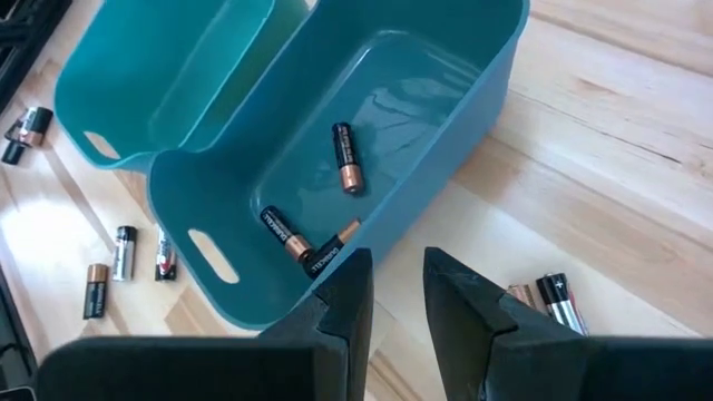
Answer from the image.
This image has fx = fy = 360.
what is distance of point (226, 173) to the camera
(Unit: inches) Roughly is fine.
I'd estimate 10 inches.

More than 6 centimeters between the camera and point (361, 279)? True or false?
true

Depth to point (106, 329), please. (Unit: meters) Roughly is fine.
The depth is 0.32 meters.

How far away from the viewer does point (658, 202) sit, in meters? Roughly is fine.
Roughly 0.18 meters from the viewpoint.

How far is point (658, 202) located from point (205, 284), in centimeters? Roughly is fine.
Roughly 23 centimeters.

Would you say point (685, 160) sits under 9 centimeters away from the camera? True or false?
false

